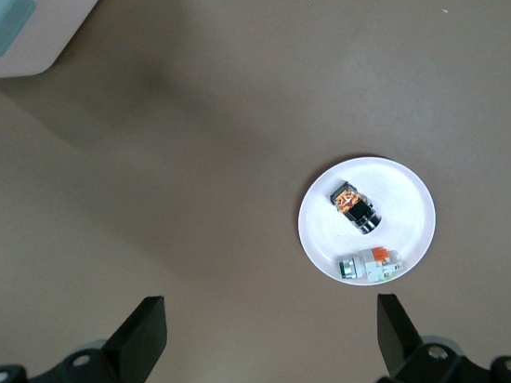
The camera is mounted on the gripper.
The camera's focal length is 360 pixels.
remaining stroke from the jaw tips to the orange switch seen at (x=379, y=263) ... 30.6 centimetres
gripper-frame offset to the white lidded box seen at (x=37, y=2) ... Left by 22.2 centimetres, up by 19.3 centimetres, forward by 18.7 centimetres
jaw tip to the small pale pink plate seen at (x=404, y=202) distance ... 36.4 centimetres
the orange switch seen at (x=379, y=263) left or right of hand ... Right
